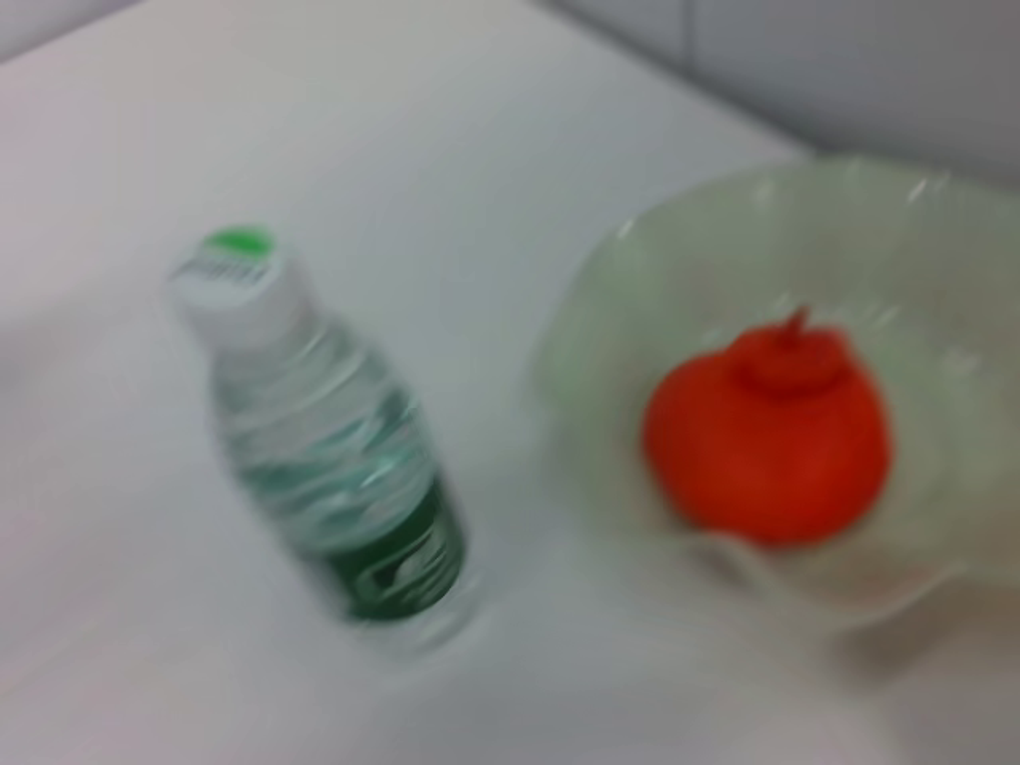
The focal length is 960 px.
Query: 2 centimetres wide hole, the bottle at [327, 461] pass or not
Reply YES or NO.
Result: NO.
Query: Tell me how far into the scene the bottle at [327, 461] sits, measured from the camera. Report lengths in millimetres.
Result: 276 millimetres.
